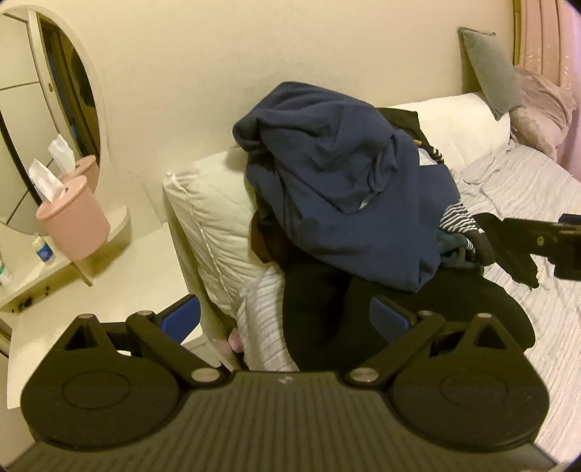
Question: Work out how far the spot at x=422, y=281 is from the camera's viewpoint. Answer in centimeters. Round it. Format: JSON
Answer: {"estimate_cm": 35}

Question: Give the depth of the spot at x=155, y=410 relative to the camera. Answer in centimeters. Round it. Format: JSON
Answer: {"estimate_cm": 4}

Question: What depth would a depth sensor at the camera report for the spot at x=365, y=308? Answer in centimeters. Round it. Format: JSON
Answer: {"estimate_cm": 35}

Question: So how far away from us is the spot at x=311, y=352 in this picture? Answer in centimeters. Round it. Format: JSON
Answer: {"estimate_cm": 38}

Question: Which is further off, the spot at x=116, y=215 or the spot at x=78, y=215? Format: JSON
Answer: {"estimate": "spot at x=116, y=215"}

